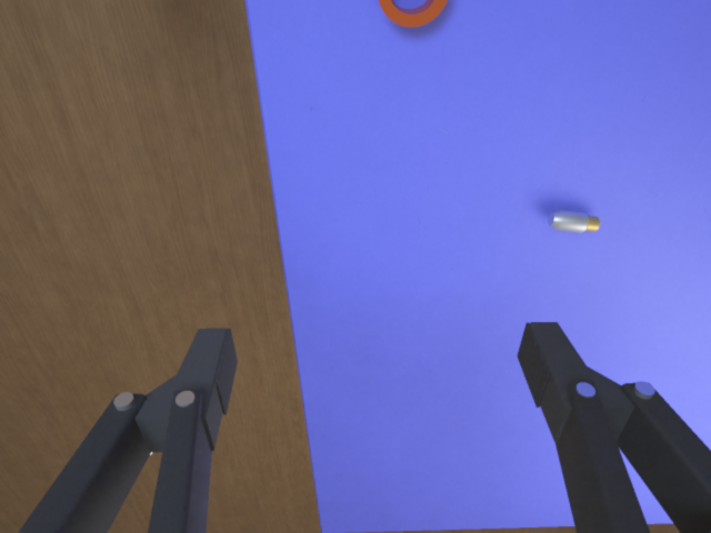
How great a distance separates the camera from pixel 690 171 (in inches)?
16.68

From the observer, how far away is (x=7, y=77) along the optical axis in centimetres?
108.1

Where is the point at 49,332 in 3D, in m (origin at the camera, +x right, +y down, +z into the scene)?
(-0.934, 0.202, 1.534)

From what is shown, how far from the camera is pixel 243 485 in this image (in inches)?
81.42

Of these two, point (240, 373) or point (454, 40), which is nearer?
point (454, 40)

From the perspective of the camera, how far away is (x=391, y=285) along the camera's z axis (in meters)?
0.493

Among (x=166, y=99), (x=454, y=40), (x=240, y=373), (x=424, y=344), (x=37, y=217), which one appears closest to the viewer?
(x=454, y=40)

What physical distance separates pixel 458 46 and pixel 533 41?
54 millimetres

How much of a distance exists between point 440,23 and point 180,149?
3.160 ft

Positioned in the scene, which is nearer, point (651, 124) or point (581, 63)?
point (581, 63)

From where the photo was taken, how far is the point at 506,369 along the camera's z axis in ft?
1.866

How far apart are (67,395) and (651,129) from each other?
187.2 cm

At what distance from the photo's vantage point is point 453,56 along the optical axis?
0.365m

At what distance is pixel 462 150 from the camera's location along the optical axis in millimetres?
409

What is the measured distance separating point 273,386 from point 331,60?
1.469 meters

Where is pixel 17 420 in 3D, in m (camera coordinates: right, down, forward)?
(-1.203, 0.547, 1.788)

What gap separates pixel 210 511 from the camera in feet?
7.175

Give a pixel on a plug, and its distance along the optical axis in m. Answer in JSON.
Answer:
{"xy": [573, 221], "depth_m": 0.432}
